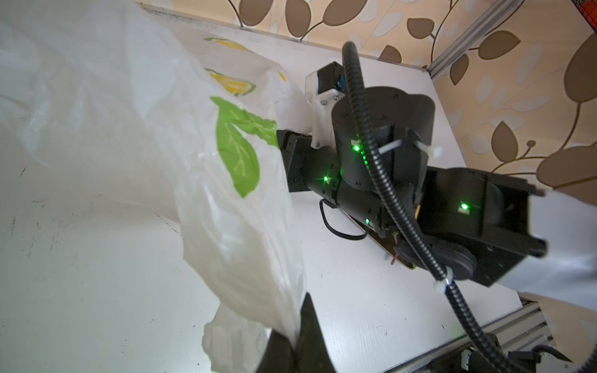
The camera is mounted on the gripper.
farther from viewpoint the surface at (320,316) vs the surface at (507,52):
the surface at (507,52)
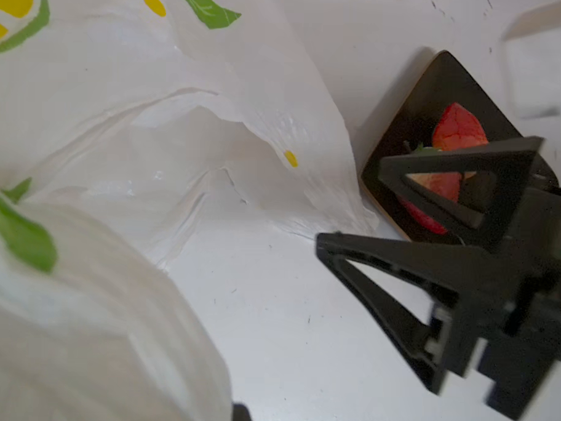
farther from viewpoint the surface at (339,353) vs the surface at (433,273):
the surface at (339,353)
